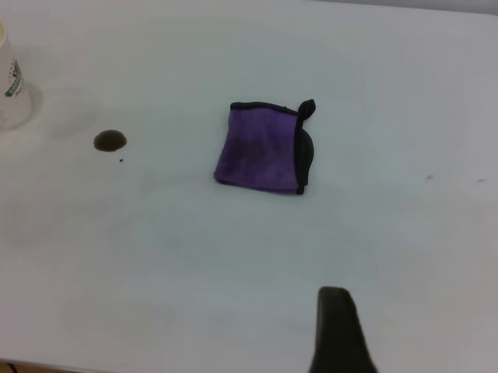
[request] To pick up the stain seen at [110, 140], how wide is it across?
[reply] Around 40 mm
[request] Range to the cup seen at [14, 95]?
[reply] Around 586 mm
[request] What's the z-distance of the stain seen at [110, 140] from the camera?
[reply] Around 596 mm
